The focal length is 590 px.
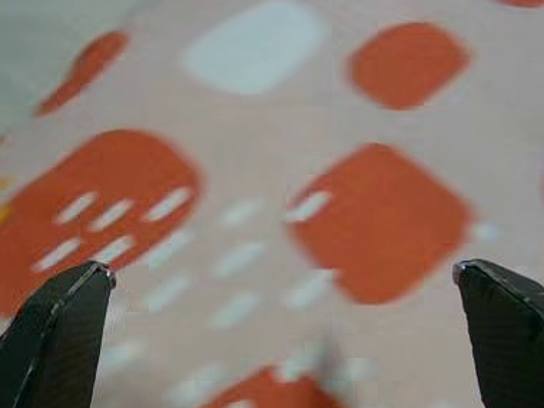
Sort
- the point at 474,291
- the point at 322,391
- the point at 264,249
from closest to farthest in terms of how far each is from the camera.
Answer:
the point at 474,291, the point at 322,391, the point at 264,249

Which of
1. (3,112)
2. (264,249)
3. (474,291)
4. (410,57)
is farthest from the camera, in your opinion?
(3,112)

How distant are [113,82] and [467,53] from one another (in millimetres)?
146

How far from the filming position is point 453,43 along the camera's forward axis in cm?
23.2

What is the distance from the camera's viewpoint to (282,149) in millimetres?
211

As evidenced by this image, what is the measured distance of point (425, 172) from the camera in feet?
0.665

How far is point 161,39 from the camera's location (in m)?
0.259

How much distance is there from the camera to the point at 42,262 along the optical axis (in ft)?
0.670

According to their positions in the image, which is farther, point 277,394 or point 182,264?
point 182,264

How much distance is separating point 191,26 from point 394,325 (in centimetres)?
15.8

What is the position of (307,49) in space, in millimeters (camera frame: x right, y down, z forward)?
(14, -62, 236)

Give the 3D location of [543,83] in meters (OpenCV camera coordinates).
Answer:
(0.101, -0.045, 0.221)

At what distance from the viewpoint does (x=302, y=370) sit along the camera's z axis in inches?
6.80

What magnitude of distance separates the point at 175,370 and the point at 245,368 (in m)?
0.022

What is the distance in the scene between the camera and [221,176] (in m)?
0.209

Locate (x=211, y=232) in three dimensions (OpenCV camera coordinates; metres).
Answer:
(-0.021, 0.010, 0.198)

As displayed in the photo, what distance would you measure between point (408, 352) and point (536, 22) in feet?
0.485

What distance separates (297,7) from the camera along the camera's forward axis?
0.250 metres

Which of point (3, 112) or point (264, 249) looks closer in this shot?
point (264, 249)

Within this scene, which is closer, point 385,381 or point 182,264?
point 385,381

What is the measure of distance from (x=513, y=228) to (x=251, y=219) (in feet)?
0.282

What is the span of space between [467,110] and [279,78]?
71mm

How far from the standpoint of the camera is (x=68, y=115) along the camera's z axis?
0.249 m
